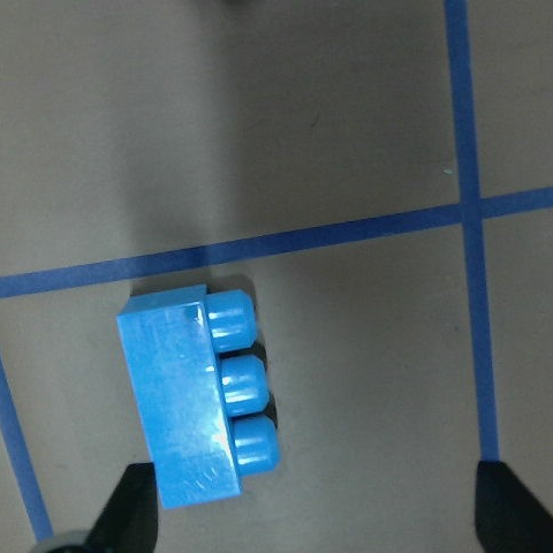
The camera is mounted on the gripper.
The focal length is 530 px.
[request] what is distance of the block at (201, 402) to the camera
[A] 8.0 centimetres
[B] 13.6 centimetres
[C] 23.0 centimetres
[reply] C
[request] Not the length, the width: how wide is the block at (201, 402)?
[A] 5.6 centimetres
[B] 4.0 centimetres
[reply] A
